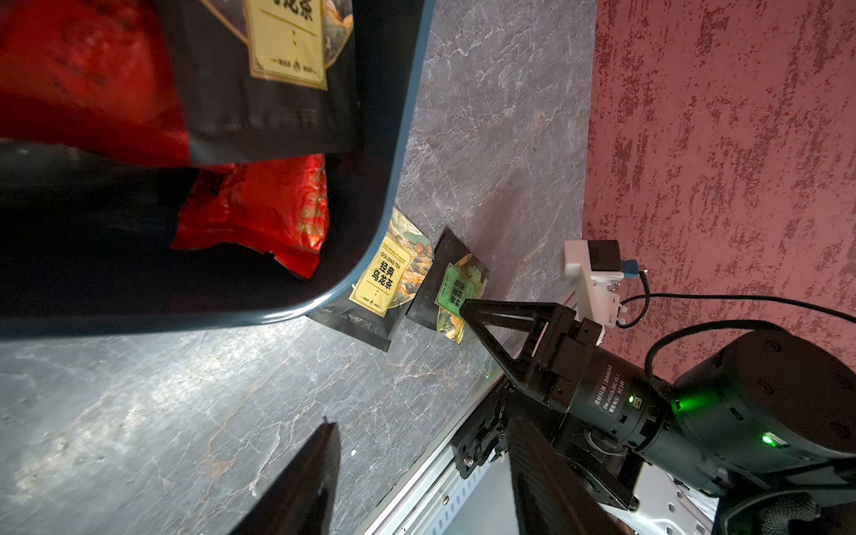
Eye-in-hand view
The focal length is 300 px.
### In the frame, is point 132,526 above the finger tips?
No.

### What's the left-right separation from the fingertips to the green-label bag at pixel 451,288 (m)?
0.025 metres right.

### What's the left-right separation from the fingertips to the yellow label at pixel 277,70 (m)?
0.045 metres left.

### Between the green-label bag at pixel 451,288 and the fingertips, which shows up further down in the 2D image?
The fingertips.

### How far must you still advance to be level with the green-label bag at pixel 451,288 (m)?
About 0.175 metres.

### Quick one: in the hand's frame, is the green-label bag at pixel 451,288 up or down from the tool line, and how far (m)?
0.054 metres down.

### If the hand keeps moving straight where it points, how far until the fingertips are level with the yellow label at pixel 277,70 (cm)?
About 4.6 centimetres.

